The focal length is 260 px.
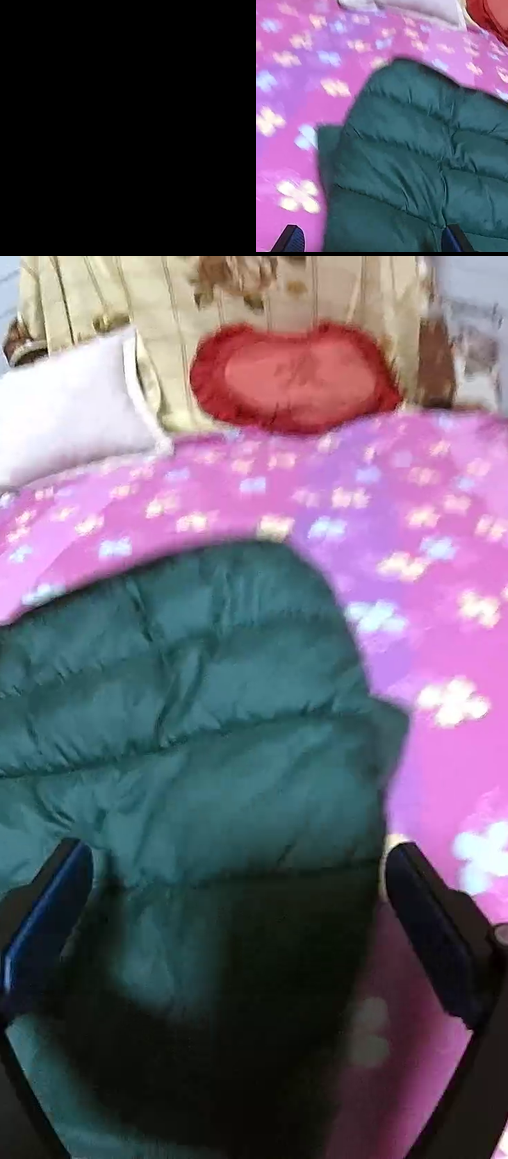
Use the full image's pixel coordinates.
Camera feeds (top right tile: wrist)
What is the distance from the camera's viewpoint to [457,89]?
0.724 ft

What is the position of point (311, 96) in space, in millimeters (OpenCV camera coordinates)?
(-94, -41, 336)

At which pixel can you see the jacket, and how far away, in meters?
(478,195), 0.158 meters

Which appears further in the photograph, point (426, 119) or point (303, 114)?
point (303, 114)

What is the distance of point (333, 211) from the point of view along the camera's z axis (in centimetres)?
13.8

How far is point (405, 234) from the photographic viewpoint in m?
0.135

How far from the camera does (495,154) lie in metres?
0.184

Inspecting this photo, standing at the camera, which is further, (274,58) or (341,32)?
(341,32)

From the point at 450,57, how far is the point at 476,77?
7.7cm

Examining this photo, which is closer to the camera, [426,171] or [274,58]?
[426,171]

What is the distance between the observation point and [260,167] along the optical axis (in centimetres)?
23.8

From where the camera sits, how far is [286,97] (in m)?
0.326

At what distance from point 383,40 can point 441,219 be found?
44.2 cm

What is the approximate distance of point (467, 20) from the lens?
3.031 feet

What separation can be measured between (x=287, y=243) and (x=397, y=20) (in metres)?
0.649

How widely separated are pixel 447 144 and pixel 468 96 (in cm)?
5.9

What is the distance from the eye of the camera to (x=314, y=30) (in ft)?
1.627

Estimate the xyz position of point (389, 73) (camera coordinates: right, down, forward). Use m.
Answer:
(0.006, -0.044, 0.212)
